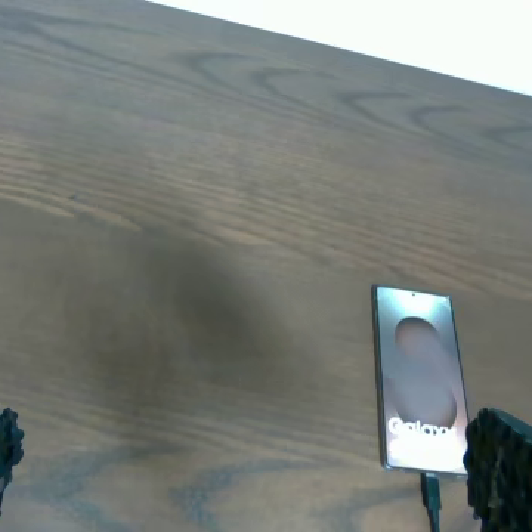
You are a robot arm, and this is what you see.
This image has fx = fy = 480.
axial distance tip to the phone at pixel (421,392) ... 245 mm.
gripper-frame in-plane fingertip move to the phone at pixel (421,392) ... 151 mm to the right, 201 mm down.
